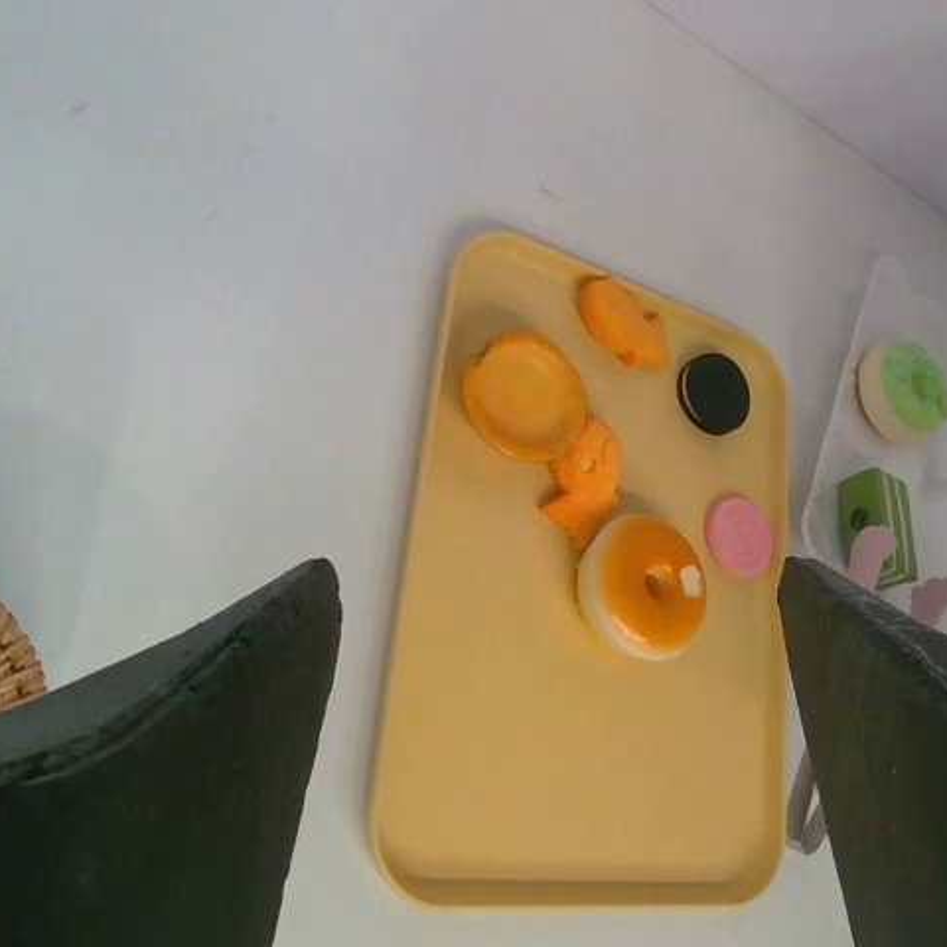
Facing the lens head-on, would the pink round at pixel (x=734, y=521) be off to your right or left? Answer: left
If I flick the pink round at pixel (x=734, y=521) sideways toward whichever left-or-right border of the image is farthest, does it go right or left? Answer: left
